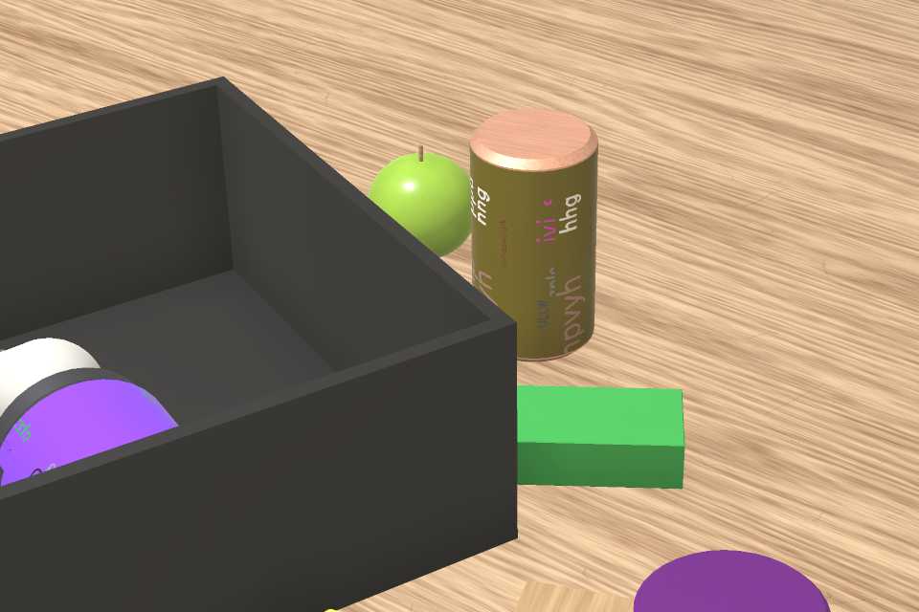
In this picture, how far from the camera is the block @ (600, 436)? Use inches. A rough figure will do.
37 inches
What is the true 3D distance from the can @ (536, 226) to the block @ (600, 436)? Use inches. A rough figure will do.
5 inches
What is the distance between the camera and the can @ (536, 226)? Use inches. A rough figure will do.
39 inches
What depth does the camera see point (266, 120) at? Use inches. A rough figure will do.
40 inches
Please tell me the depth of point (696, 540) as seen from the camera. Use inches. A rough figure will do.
36 inches
